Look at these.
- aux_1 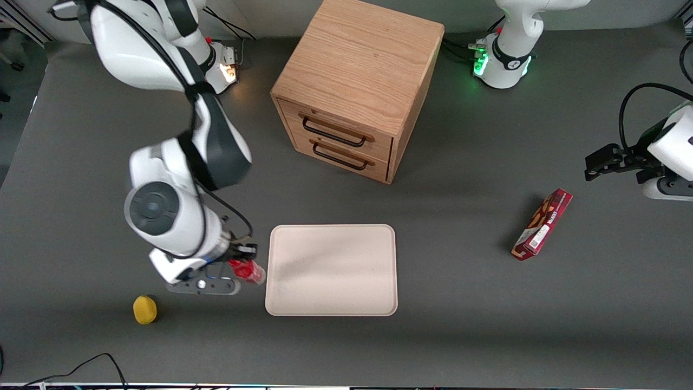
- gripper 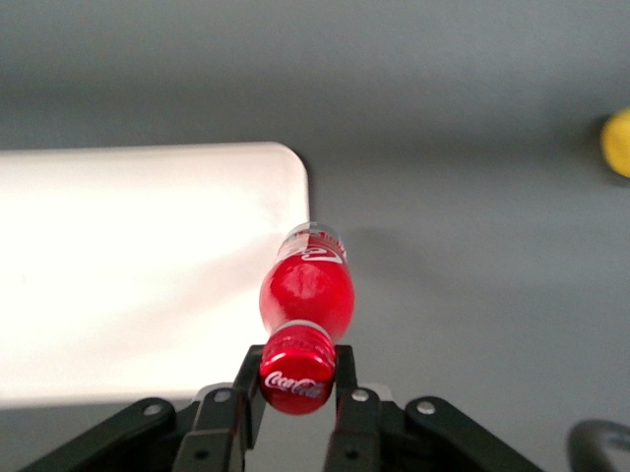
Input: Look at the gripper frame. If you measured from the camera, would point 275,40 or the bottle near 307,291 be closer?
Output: bottle near 307,291
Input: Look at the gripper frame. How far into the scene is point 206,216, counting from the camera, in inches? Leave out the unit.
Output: 15.3
